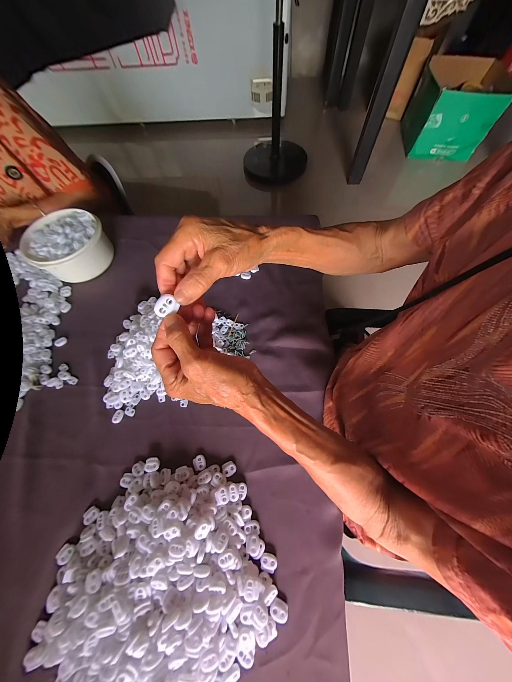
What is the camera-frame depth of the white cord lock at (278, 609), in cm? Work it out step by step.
Edges: (278, 598), (278, 623)
True size parallel to the image plane ≈ 3.3 cm
Size in the image = 623 - 598 = 25 px
Focal length ≈ 220 px
Distance from the camera = focal length × true size / size in the image = 220 × 3.3 / 25 = 29.0 cm
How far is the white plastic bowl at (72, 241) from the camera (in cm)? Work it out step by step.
Edges: (18, 245), (113, 246)
True size parallel to the image plane ≈ 21.6 cm
Size in the image = √((113 - 18)² + (246 - 245)²) = 95 px
Distance from the camera = focal length × true size / size in the image = 220 × 21.6 / 95 = 50.0 cm
